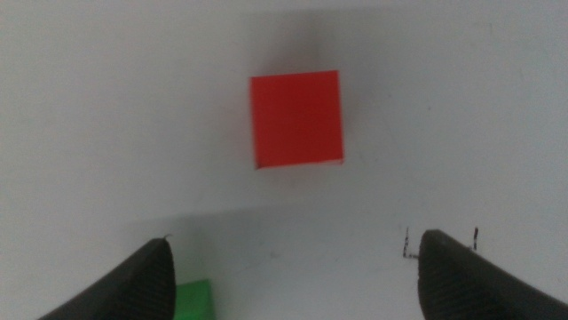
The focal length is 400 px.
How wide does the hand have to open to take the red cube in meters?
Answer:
~0.050 m
